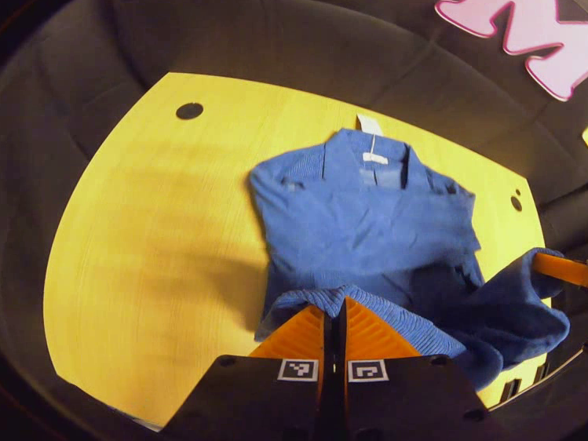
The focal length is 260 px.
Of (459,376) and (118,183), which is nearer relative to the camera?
(459,376)

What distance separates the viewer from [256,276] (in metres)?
0.331

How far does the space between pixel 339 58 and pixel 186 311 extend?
1.754ft

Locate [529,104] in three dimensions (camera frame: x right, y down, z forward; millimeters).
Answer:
(477, -281, 292)

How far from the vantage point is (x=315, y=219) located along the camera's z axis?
348 millimetres

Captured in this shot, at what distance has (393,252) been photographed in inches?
13.73

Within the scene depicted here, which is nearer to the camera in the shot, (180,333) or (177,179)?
(180,333)

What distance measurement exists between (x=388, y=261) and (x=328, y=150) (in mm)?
239

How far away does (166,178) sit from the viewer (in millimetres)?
373

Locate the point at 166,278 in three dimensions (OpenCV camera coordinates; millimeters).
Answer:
(-179, 89, 310)

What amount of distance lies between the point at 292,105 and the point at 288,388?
0.535m

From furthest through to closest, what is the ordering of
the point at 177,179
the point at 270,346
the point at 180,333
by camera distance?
the point at 177,179 > the point at 180,333 > the point at 270,346

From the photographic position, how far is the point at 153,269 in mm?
311

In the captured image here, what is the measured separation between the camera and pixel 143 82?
0.477 meters

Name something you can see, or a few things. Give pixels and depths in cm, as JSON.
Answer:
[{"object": "yellow table", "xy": [145, 242], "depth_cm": 32.5}, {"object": "blue corduroy garment", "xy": [365, 230], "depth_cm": 36.3}]

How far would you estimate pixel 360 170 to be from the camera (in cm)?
42.9

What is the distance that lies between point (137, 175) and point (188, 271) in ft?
0.690

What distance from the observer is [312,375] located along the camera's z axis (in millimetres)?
70
